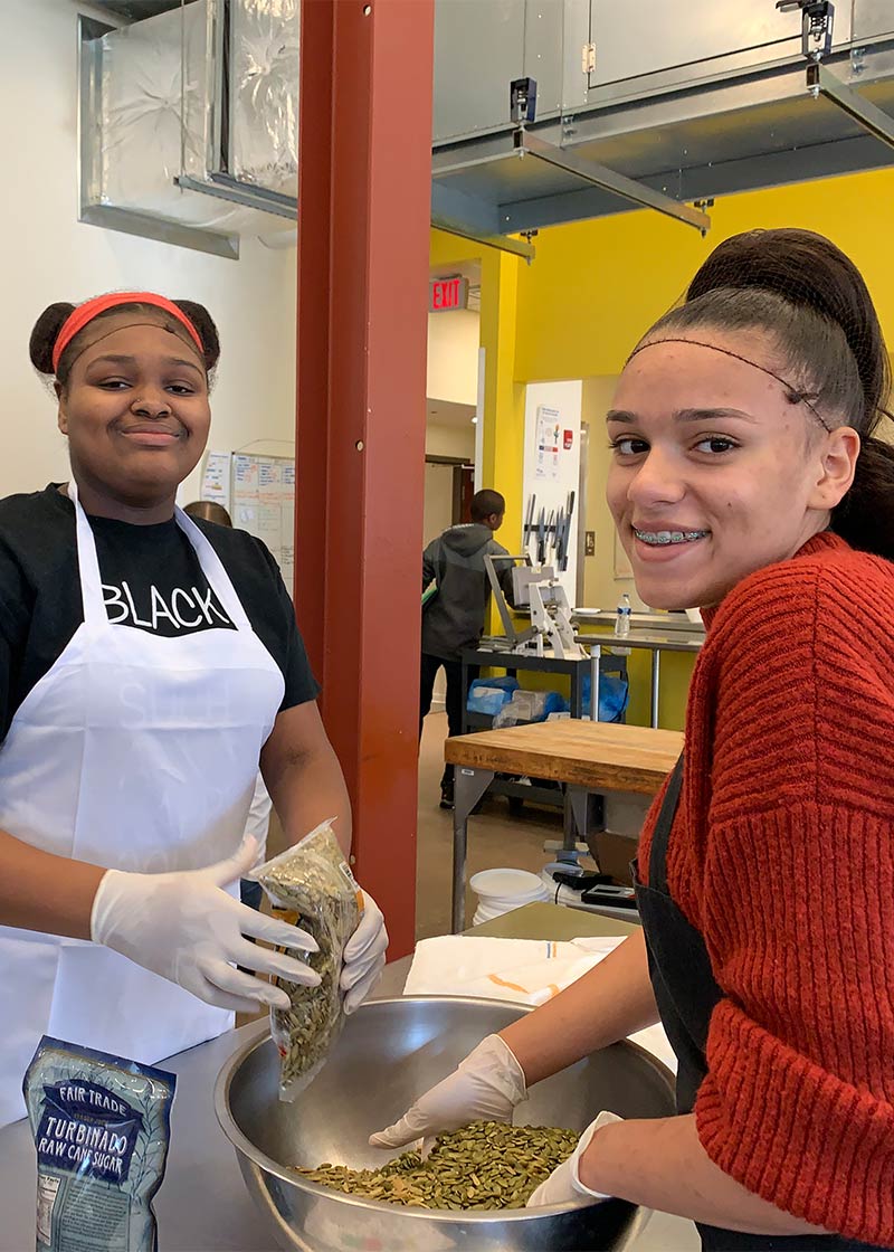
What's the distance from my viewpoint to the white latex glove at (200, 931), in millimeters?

1382 millimeters.

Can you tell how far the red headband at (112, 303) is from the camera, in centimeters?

163.5 centimeters.

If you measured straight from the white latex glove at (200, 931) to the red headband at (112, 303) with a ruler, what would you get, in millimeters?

660 millimeters.

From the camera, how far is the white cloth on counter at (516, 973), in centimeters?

174.3 centimeters.

